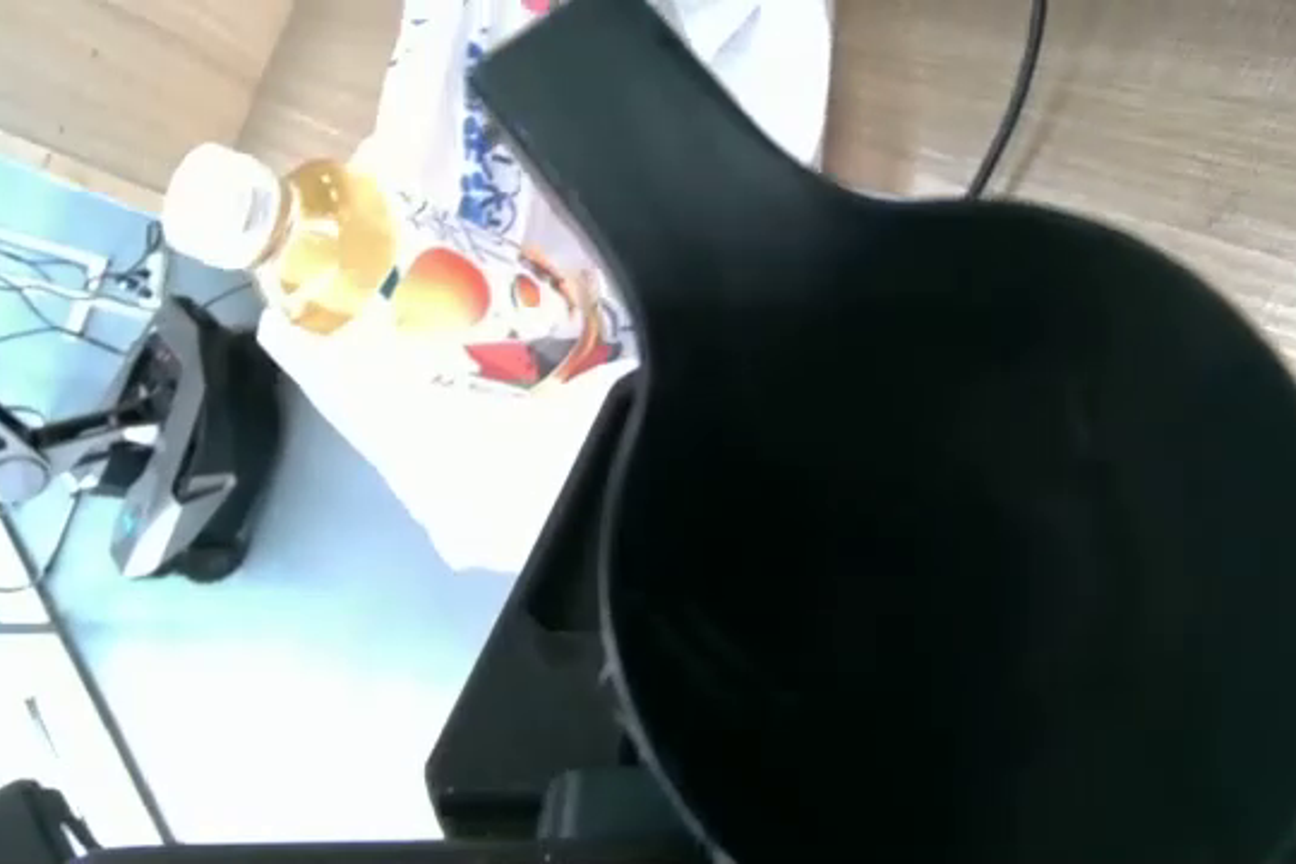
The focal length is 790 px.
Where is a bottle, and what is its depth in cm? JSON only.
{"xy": [368, 262], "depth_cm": 28.9}
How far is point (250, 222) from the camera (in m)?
0.26
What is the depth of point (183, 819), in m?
1.69
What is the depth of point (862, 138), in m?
0.34
